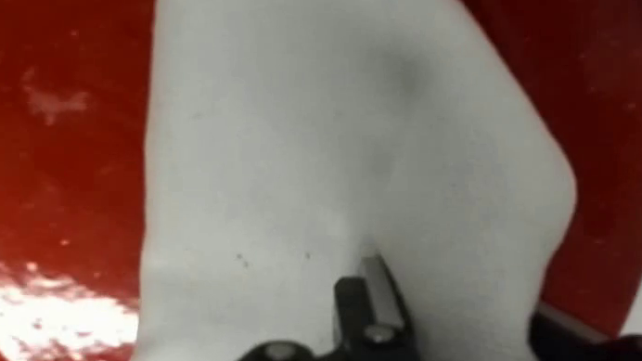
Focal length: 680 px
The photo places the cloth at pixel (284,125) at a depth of 6.4 inches.
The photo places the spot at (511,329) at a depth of 5.3 inches.
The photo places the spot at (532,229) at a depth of 5.6 inches.
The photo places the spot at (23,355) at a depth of 8.3 inches.
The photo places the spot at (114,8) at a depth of 7.3 inches.
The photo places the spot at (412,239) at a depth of 5.9 inches.
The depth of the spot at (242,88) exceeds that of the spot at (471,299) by 0.9 inches.
